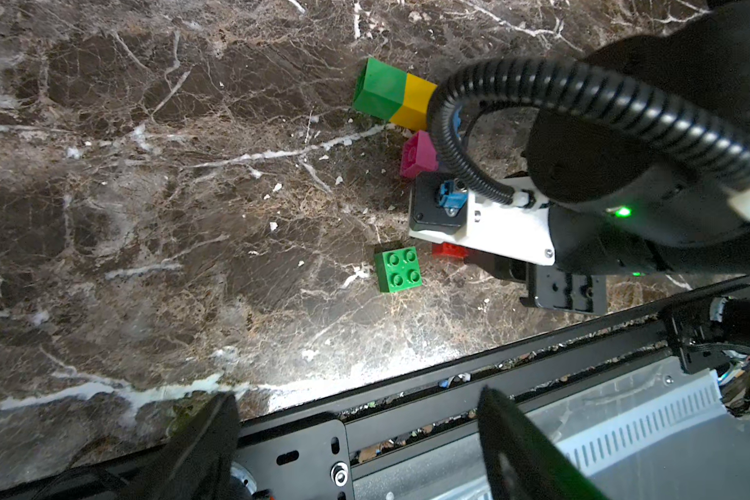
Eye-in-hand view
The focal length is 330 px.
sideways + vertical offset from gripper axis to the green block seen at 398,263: 3.8 cm to the right / 6.5 cm down
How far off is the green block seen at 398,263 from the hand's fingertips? 18.2 cm
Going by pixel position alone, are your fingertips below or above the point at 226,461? above
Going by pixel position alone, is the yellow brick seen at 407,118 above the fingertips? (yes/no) yes
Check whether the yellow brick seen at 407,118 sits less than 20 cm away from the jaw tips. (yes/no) no
